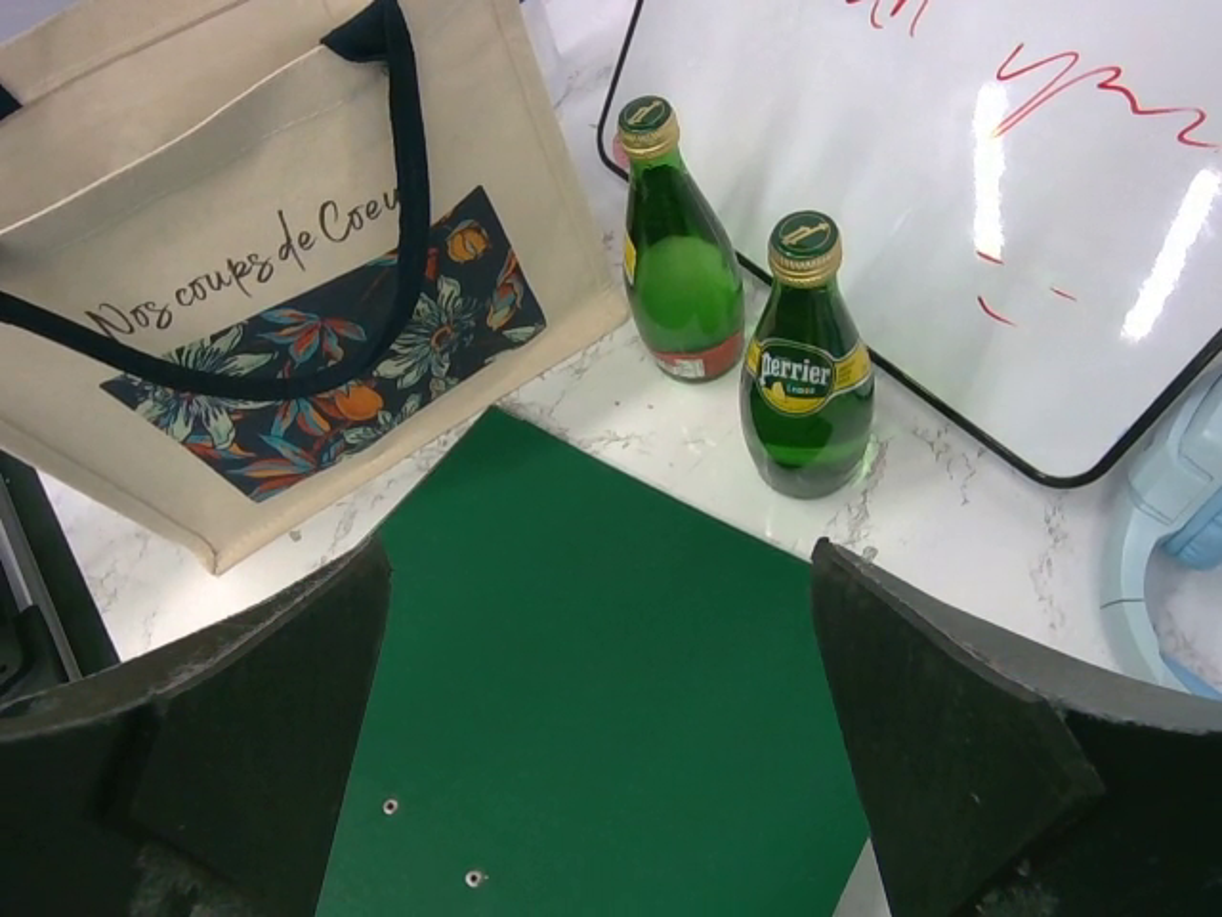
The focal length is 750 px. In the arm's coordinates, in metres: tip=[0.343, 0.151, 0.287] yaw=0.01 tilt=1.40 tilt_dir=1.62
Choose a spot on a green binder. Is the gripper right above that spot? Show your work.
Green binder: at (594, 709)
Going straight down, the gripper lands at: (708, 753)
Offset right in the image ≈ -0.055 m
Offset up in the image ≈ 0.023 m
Image right, in the arm's axes = (cos(yaw), sin(yaw)) = (cos(0.01), sin(0.01)) = (1.000, 0.010)
Image up, in the arm's axes = (-sin(yaw), cos(yaw)) = (-0.010, 1.000)
Move = offset right × image right + offset up × image up = -0.055 × (1.000, 0.010) + 0.023 × (-0.010, 1.000) = (-0.055, 0.022) m
New position = tip + move = (0.343, 0.151) + (-0.055, 0.022) = (0.288, 0.173) m
Length of the move = √((-0.055)² + 0.022²) = 0.059 m
Lined up (within 0.02 m)? 0.059 ≥ 0.02, so no
